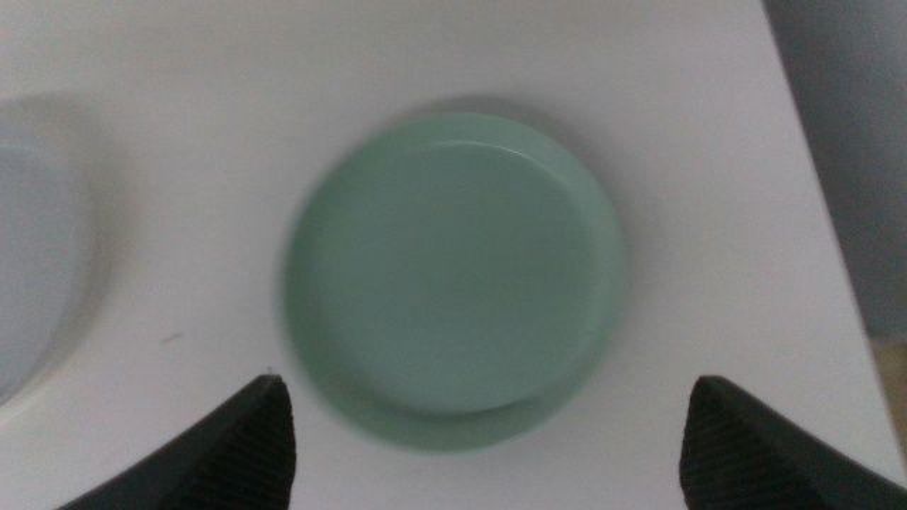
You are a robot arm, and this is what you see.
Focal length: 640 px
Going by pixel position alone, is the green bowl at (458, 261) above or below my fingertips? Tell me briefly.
In the photo, the green bowl at (458, 261) is above the fingertips.

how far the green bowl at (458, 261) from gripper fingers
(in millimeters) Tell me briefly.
Approximately 248mm.

